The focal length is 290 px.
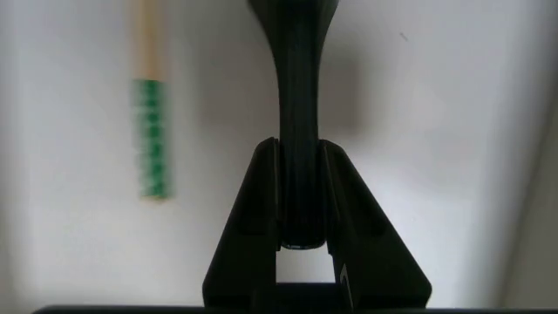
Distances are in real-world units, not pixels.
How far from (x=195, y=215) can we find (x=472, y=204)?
18.5 centimetres

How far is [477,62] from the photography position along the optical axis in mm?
167

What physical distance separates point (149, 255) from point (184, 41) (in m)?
0.15

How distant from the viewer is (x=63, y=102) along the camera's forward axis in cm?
17.5

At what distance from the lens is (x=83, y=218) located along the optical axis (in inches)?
7.64

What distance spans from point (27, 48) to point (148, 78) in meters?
0.07

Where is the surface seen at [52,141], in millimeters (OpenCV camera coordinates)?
(-143, -9, 181)

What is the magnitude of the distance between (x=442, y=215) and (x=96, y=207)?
234mm

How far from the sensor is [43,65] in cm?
16.9

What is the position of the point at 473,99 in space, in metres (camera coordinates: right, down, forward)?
(0.120, -0.034, 0.171)

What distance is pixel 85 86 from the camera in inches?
6.79

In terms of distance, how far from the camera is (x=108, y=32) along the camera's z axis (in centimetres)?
16.6

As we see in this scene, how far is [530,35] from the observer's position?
16.1cm

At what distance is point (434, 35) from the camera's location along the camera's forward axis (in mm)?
165

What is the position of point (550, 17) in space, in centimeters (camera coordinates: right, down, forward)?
(15.1, -7.6, 15.4)

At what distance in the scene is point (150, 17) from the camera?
164 mm

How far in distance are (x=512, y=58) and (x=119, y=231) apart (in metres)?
0.27

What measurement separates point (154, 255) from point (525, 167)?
24.8cm
